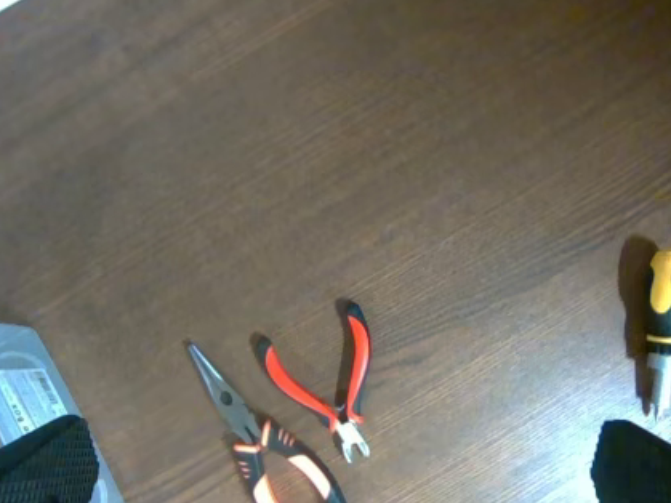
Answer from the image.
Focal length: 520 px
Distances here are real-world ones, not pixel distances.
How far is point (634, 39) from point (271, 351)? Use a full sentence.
The segment joining point (634, 39) and point (271, 351) has a length of 37.4 centimeters.

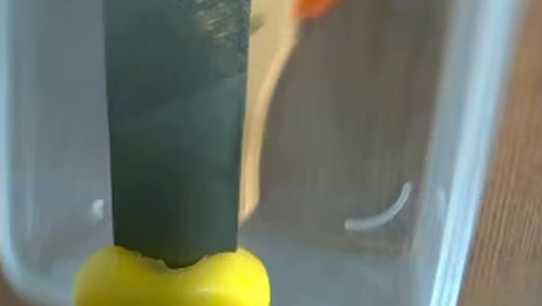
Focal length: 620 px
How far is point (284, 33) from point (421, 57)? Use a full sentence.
The segment joining point (284, 33) and point (421, 57) has a length of 6.4 centimeters.

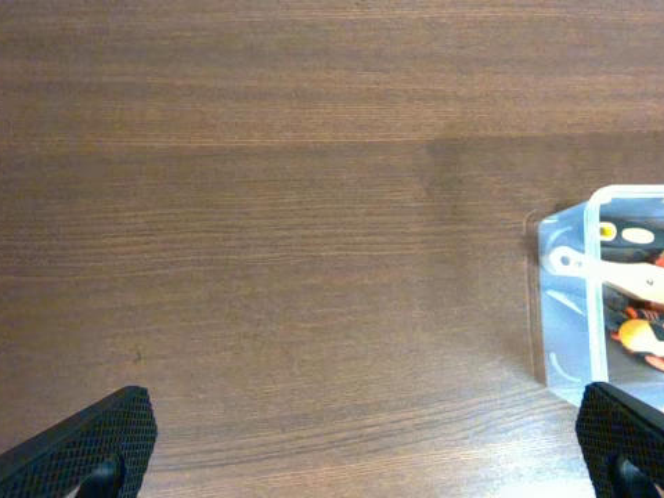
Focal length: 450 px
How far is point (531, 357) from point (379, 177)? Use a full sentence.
The segment joining point (531, 357) and point (379, 177) has a length of 21.8 centimeters.

